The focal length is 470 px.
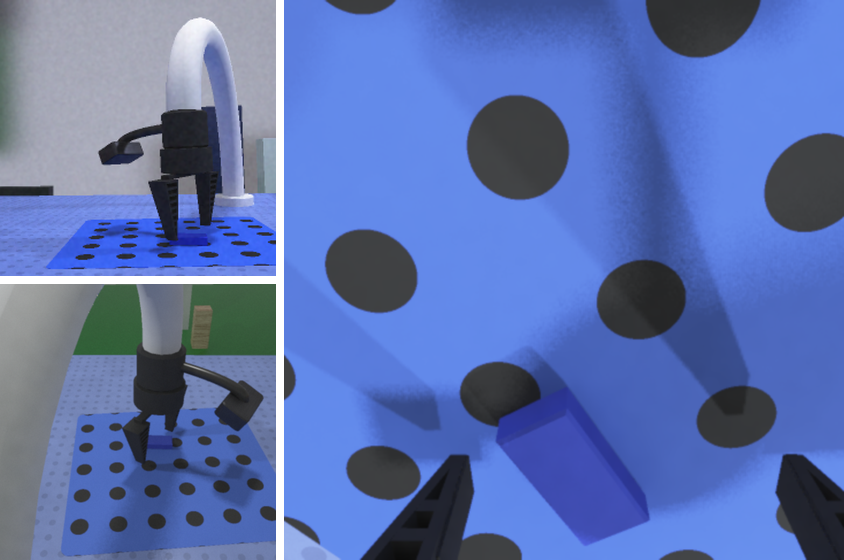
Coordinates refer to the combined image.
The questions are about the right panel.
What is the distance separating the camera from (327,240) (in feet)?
0.40

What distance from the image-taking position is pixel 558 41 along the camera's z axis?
0.10 m

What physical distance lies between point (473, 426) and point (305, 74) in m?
0.10

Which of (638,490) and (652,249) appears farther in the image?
(638,490)

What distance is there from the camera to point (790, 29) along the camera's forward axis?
0.328 feet

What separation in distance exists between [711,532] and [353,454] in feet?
0.41

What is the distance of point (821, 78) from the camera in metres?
0.10

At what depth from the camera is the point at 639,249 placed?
0.12 meters

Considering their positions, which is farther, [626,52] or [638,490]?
[638,490]

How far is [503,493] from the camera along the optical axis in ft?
0.52

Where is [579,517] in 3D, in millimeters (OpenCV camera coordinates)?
(5, 73, 145)

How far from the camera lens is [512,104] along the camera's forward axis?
0.350 feet

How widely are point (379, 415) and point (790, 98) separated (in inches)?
5.52

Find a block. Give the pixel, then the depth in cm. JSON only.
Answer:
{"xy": [572, 467], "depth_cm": 13.6}

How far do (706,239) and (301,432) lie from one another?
5.26 inches

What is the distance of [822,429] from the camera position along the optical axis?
0.476 ft

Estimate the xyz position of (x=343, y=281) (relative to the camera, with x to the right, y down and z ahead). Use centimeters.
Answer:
(-5.9, 0.0, 12.5)
